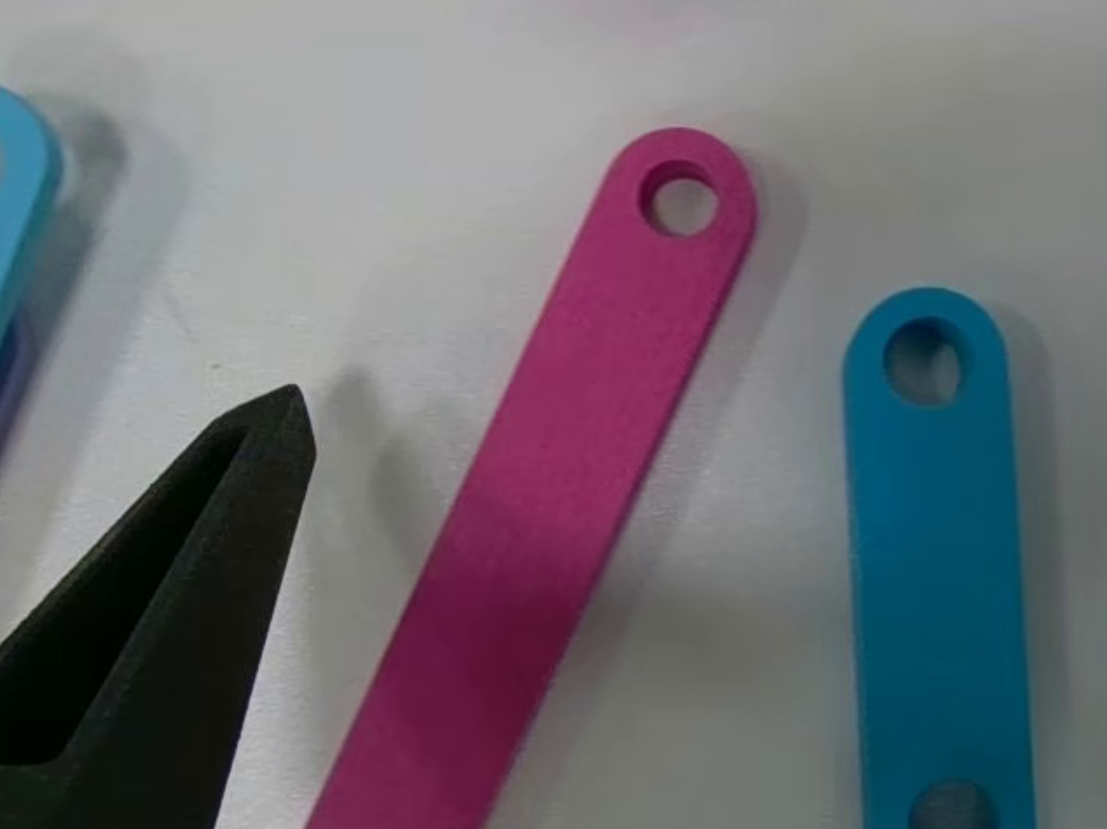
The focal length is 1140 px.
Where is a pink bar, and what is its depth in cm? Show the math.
Location: (482, 634)
Opposite edges: (417, 583), (565, 650)
Size in pixels = sqrt((565 - 417)**2 + (650 - 583)**2) = 162 px
True size ~ 1.9 cm
Depth = focal length * true size / size in pixels = 1140 * 1.9 / 162 = 13.4 cm
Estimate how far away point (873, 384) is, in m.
0.127
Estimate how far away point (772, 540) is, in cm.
13.3
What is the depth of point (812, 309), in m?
0.135
